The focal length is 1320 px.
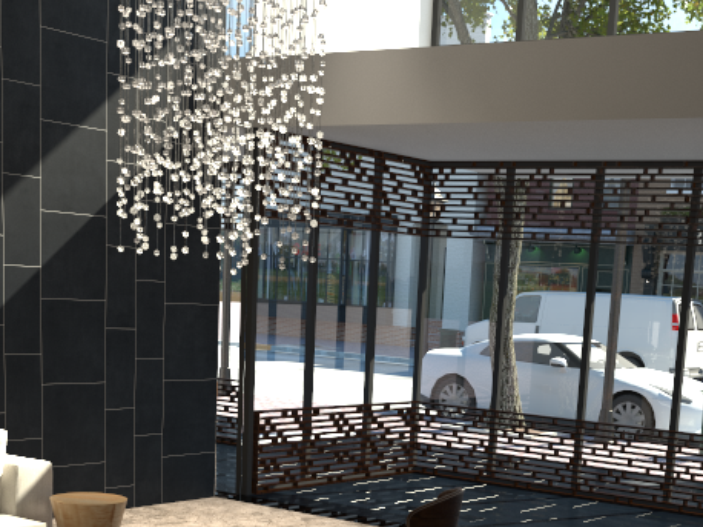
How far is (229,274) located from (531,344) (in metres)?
2.84

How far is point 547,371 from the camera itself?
453 inches

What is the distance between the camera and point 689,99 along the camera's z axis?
8389 mm

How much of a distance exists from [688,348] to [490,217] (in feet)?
7.24

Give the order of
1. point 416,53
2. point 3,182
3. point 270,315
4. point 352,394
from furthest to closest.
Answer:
1. point 352,394
2. point 270,315
3. point 416,53
4. point 3,182

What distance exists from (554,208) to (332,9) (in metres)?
2.38

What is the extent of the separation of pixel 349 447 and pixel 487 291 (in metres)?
1.85

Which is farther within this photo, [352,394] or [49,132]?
[352,394]

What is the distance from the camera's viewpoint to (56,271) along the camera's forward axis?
9.09 metres

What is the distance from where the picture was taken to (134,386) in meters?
9.63

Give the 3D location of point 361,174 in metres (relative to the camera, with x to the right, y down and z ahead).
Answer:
(0.09, -0.70, 11.48)

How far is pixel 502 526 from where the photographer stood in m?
9.62

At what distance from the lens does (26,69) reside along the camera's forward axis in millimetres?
8931

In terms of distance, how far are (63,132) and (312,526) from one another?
10.0 ft

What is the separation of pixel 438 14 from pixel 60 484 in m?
5.60

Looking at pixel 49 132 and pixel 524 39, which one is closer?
pixel 49 132

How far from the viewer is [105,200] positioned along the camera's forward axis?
943 centimetres

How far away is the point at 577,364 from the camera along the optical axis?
1133 centimetres

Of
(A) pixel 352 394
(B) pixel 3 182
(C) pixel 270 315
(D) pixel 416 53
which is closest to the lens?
(B) pixel 3 182

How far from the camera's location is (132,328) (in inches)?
379

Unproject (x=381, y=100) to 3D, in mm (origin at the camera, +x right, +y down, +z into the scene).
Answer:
(222, -1102, 9827)

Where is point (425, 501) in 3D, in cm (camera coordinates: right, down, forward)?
(59, 189, 1060)

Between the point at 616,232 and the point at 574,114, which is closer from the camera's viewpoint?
the point at 574,114
